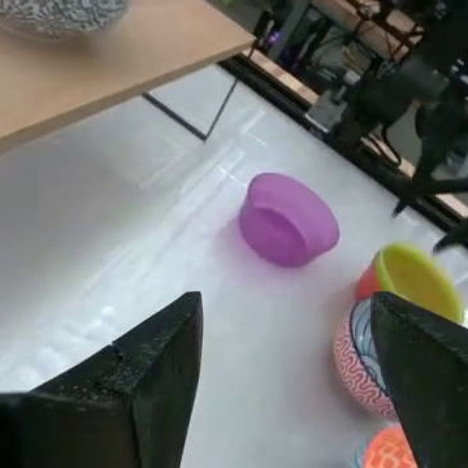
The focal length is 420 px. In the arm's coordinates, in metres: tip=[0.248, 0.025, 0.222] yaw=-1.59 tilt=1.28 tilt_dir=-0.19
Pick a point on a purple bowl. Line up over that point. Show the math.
Purple bowl: pixel (287, 220)
Spot straight below the gripper: below the picture
Gap right in the picture ≈ 0.131 m
Gap up in the picture ≈ 0.316 m
Picture right, in the arm's axes = (cos(yaw), sin(yaw)) = (cos(-1.59), sin(-1.59)) = (-0.019, -1.000)
Picture up, in the arm's axes = (-sin(yaw), cos(yaw)) = (1.000, -0.019)
Move = gap right · picture right + gap up · picture up = 0.131 · (-0.019, -1.000) + 0.316 · (1.000, -0.019) = (0.314, -0.137) m
Target = tip + move = (0.248, 0.025) + (0.314, -0.137) = (0.562, -0.112) m
Distance to move = √(0.314² + (-0.137)²) = 0.343 m
Lined up to begin with (within 0.02 m)? 0.343 ≥ 0.02, so no
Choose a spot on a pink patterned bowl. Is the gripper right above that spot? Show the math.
Pink patterned bowl: pixel (354, 349)
Spot straight below the gripper: below the picture
Gap right in the picture ≈ 0.192 m
Gap up in the picture ≈ 0.162 m
Picture right, in the arm's axes = (cos(yaw), sin(yaw)) = (cos(-1.59), sin(-1.59)) = (-0.019, -1.000)
Picture up, in the arm's axes = (-sin(yaw), cos(yaw)) = (1.000, -0.019)
Move = gap right · picture right + gap up · picture up = 0.192 · (-0.019, -1.000) + 0.162 · (1.000, -0.019) = (0.158, -0.195) m
Target = tip + move = (0.248, 0.025) + (0.158, -0.195) = (0.406, -0.170) m
Distance to move = √(0.158² + (-0.195)²) = 0.251 m
Lined up (within 0.02 m)? 0.251 ≥ 0.02, so no
